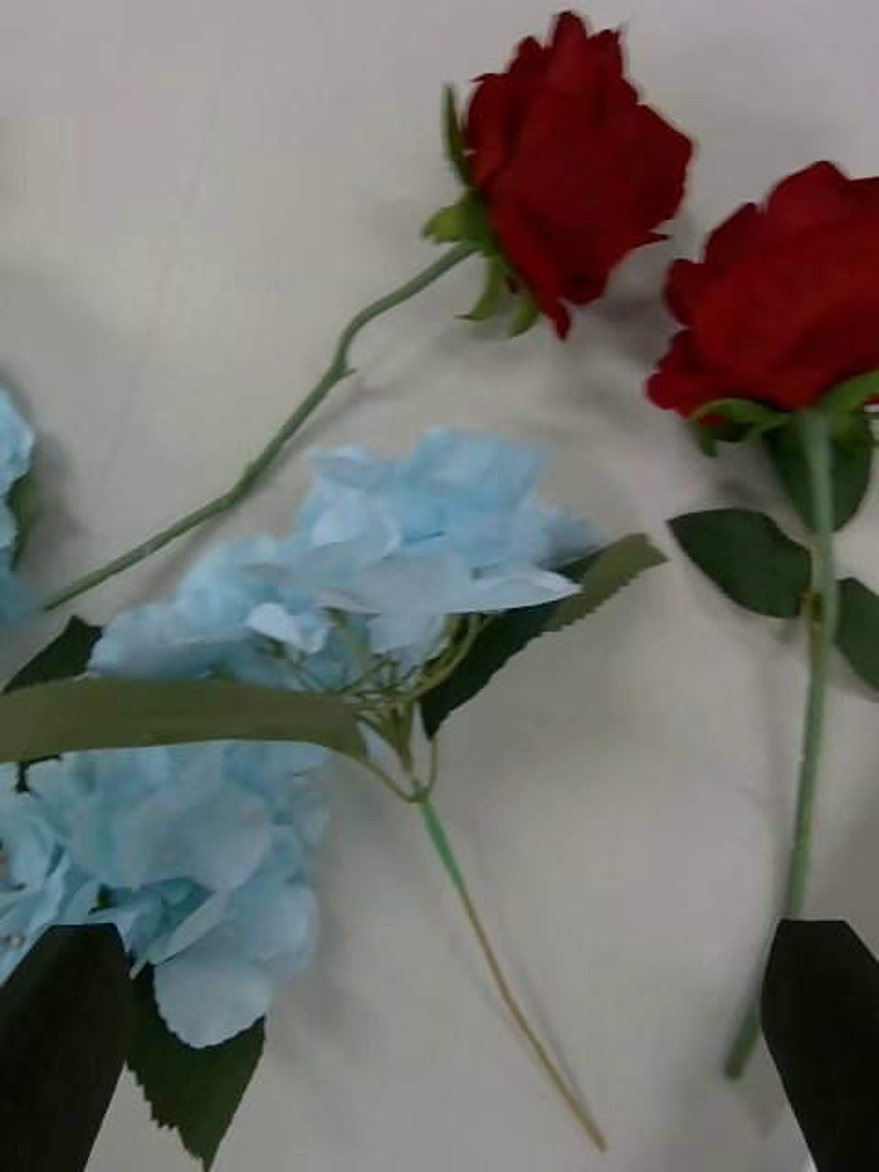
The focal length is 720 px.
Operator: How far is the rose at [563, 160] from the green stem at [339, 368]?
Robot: It comes to 0.118 m.
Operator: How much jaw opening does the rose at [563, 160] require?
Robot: 0.055 m or so.
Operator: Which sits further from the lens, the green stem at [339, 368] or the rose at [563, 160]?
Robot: I'd go with the green stem.
